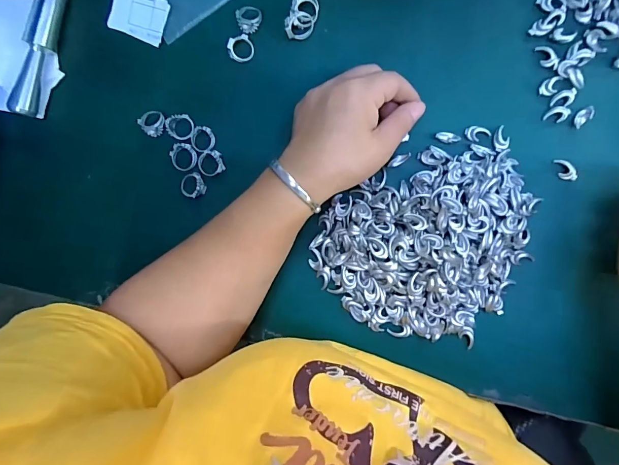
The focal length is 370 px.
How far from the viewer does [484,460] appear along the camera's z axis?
211 millimetres

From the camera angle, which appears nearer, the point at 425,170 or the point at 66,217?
the point at 425,170

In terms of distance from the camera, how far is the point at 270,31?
310 mm

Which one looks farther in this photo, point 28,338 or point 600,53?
point 600,53

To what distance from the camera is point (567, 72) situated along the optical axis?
27.5cm

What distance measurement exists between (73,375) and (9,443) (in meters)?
0.048

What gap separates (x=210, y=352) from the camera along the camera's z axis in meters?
0.280

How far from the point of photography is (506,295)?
0.299m

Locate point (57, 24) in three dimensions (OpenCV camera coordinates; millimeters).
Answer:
(-221, -184, 326)

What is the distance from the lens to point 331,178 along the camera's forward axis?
25.6 centimetres

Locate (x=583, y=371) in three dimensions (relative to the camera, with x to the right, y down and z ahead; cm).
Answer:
(22.2, 11.1, 29.8)

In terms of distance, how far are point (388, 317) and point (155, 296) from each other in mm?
180

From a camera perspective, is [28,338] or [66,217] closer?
[28,338]

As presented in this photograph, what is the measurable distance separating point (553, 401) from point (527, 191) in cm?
17.2

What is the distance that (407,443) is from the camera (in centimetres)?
21.3

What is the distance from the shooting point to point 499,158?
28.8cm

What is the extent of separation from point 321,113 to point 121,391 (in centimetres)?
20.6

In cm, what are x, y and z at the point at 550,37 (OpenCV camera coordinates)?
(19.2, -15.6, 27.7)

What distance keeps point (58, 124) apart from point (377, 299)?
32.8cm

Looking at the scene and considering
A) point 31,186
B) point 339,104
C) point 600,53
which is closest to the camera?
point 339,104

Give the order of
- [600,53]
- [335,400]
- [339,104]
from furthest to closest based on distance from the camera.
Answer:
[600,53] → [339,104] → [335,400]

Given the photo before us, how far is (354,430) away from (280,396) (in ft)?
0.143

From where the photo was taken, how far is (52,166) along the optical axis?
354mm
